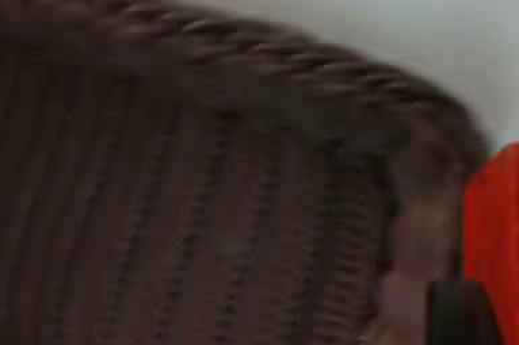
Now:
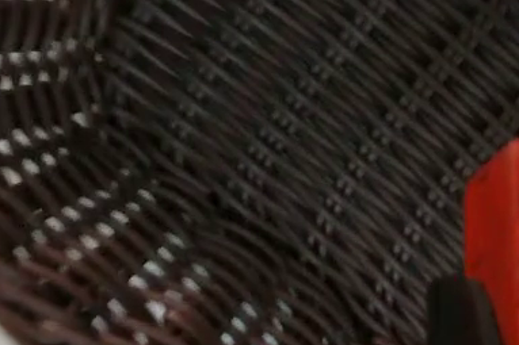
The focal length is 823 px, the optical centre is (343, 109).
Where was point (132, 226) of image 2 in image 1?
out of view
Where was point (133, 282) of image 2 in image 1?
out of view
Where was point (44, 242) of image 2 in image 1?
out of view
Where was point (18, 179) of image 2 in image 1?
out of view
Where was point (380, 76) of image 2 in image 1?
[3, 208]
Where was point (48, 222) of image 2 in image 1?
out of view
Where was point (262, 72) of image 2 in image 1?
out of view
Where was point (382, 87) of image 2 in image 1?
[7, 214]
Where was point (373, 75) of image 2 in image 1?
out of view
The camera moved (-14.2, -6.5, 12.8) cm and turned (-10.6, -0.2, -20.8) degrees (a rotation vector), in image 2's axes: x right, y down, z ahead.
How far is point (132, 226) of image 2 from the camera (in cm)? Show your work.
Match in image 1: out of view, so can't triangulate
Depth ≈ 20.9 cm
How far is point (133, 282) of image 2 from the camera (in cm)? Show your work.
Match in image 1: out of view, so can't triangulate
Depth ≈ 19.7 cm
